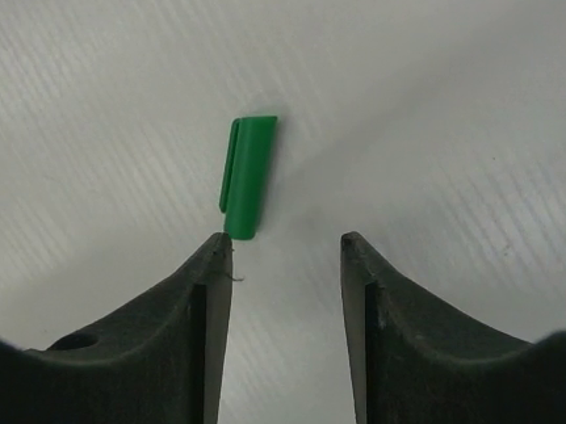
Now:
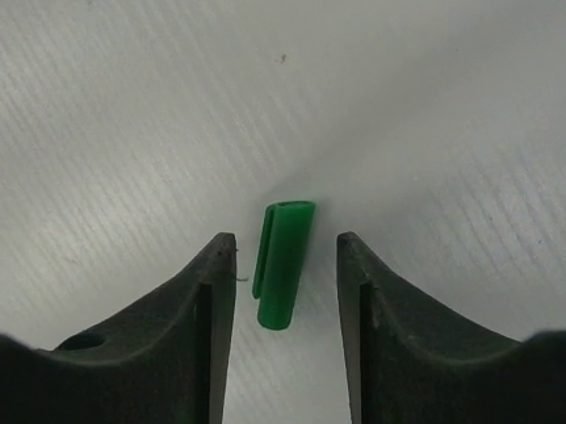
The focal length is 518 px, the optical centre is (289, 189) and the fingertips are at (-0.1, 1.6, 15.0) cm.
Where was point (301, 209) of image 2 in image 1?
[267, 120]
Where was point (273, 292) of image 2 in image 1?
[240, 206]
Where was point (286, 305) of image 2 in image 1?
[253, 214]
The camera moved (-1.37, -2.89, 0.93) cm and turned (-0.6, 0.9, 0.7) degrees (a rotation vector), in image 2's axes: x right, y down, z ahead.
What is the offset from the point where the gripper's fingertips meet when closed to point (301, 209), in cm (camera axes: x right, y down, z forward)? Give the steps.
Same point in image 1: (267, 120)
Lens distortion: small
With the camera's turn undone = (267, 120) rotated by (0.6, -0.9, -0.7) degrees = (258, 115)
Disparity in y = 115 - 209 = -94 px
Pixels from centre = 115 - 189 = -74 px
Depth = (focal length × move down - pixels from centre × move ahead) / disparity = (518 × (-2.89) - (-74) × 0.93) / (-94) = (-1497.02 - (-68.82)) / (-94) = -1428.2 / (-94) = 15.2 cm
Right of the camera = (x - centre x) × depth / focal length = (301 - 289) × 15.2 / 518 = 0.4 cm
Down from the camera = (y - centre y) × depth / focal length = (209 - 189) × 15.2 / 518 = 0.6 cm
Offset = (right, down, depth) - fingertips = (0.4, 0.6, 15.2) - (-0.1, 1.6, 15.0) = (0.5, -1.0, 0.2) cm
Between the fingers? maybe
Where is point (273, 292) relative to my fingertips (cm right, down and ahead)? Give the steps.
Same point in image 1: (240, 206)
Lens distortion: small
With the camera's turn undone = (240, 206) rotated by (0.6, -0.9, -0.7) degrees = (232, 201)
Disparity in y = 201 - 292 = -91 px
Pixels from centre = 201 - 189 = 12 px
Depth = (focal length × move down - pixels from centre × move ahead) / disparity = (518 × (-2.89) - 12 × 0.93) / (-91) = (-1497.02 - 11.16) / (-91) = -1508.18 / (-91) = 16.6 cm
Right of the camera = (x - centre x) × depth / focal length = (273 - 289) × 16.6 / 518 = -0.5 cm
Down from the camera = (y - centre y) × depth / focal length = (292 - 189) × 16.6 / 518 = 3.3 cm
Offset = (right, down, depth) - fingertips = (-0.5, 3.3, 16.6) - (-0.1, 1.6, 15.0) = (-0.4, 1.7, 1.6) cm
Between the fingers? no
